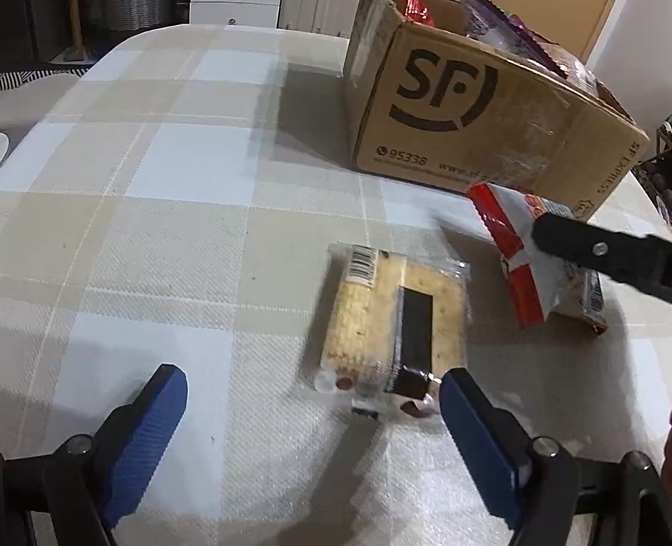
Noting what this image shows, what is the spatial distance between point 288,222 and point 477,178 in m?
0.14

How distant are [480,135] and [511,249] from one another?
0.08m

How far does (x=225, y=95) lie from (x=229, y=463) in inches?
11.59

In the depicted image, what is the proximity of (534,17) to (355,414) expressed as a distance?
2.75m

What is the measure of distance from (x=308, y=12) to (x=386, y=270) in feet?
5.38

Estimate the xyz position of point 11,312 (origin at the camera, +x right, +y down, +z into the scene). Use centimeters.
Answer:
(-17.5, 2.2, 14.1)

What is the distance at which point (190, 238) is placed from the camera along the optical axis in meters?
0.20

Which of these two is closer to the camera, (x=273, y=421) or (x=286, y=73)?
(x=273, y=421)

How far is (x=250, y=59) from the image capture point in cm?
35.5

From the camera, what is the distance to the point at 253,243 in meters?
0.21

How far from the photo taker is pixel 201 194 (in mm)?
219

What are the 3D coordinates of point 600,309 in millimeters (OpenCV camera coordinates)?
(163, 22, 182)

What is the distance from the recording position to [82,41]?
4.332ft

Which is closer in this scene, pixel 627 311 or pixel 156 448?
pixel 156 448

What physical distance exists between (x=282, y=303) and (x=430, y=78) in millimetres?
156

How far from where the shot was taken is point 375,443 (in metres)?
0.15

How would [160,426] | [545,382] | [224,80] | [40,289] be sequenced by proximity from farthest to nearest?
1. [224,80]
2. [545,382]
3. [40,289]
4. [160,426]

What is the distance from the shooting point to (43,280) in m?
0.16

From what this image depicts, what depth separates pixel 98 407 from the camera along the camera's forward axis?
0.13 m

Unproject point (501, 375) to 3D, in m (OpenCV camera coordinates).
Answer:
(0.094, 0.058, 0.188)

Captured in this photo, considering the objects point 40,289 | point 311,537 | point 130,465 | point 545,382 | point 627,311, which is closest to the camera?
point 130,465

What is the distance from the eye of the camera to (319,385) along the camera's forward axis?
6.39 inches
